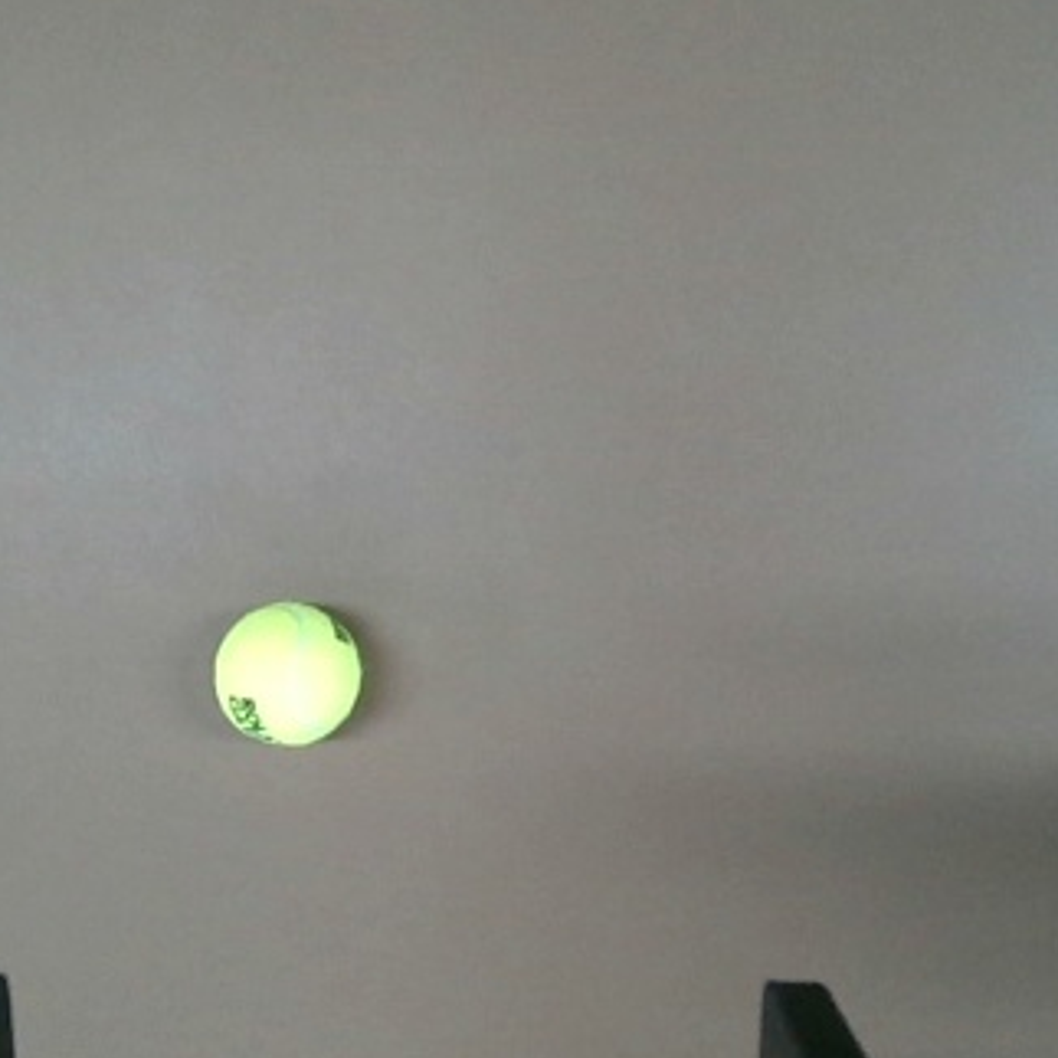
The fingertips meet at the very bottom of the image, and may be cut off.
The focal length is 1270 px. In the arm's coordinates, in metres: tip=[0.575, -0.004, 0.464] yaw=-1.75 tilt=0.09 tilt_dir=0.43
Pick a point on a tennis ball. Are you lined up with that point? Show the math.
Tennis ball: pixel (289, 676)
Where the gripper would land: (496, 685)
Offset right in the image ≈ -0.094 m
Offset up in the image ≈ 0.012 m
Image right, in the arm's axes = (cos(yaw), sin(yaw)) = (cos(-1.75), sin(-1.75)) = (-0.178, -0.984)
Image up, in the arm's axes = (-sin(yaw), cos(yaw)) = (0.984, -0.178)
Move = offset right * image right + offset up * image up = -0.094 * (-0.178, -0.984) + 0.012 * (0.984, -0.178) = (0.029, 0.090) m
New position = tip + move = (0.575, -0.004) + (0.029, 0.090) = (0.604, 0.086) m
Distance to move = sqrt(0.029^2 + 0.090^2) = 0.095 m
Lined up (within 0.02 m)? 0.095 >= 0.02, so no
